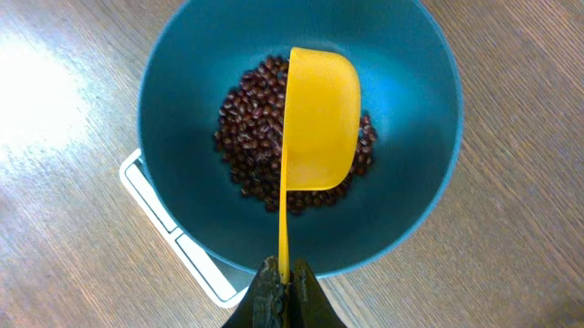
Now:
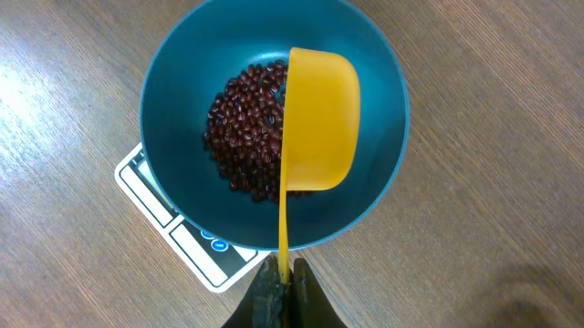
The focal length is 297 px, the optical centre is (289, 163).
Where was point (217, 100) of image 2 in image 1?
[230, 95]
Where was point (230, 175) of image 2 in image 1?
[242, 180]
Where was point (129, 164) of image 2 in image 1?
[135, 162]
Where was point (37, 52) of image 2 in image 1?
[47, 39]
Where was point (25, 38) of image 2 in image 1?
[34, 24]
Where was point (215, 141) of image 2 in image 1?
[227, 142]
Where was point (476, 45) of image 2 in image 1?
[539, 35]
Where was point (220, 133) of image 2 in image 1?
[232, 132]
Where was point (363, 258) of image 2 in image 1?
[390, 279]
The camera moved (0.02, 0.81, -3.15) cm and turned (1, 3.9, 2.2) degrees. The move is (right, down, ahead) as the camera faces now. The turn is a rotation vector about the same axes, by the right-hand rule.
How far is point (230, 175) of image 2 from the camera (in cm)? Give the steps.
Match in image 1: (242, 180)
Lens distortion: small
Without the rotation = (242, 180) rotated by (-1, -3.9, -2.2) degrees = (222, 188)
Shift in y = 188 − 175 = 13 px
Pixels from centre = 188 − 163 = 25 px
Depth = (focal length × move down − pixels from centre × move ahead) / shift = (297 × 0.81 − 25 × (-3.15)) / 13 = (240.57 − (-78.75)) / 13 = 319.32 / 13 = 24.6 cm
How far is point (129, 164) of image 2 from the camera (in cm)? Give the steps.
Match in image 1: (135, 162)
Lens distortion: small
Without the rotation = (135, 162) rotated by (-1, -3.9, -2.2) degrees = (109, 174)
Shift in x = 109 − 129 = -20 px
Pixels from centre = 109 − 289 = -180 px
Depth = (focal length × move right − pixels from centre × move ahead) / shift = (297 × 0.02 − (-180) × (-3.15)) / (-20) = (5.94 − 567) / (-20) = -561.06 / (-20) = 28.1 cm
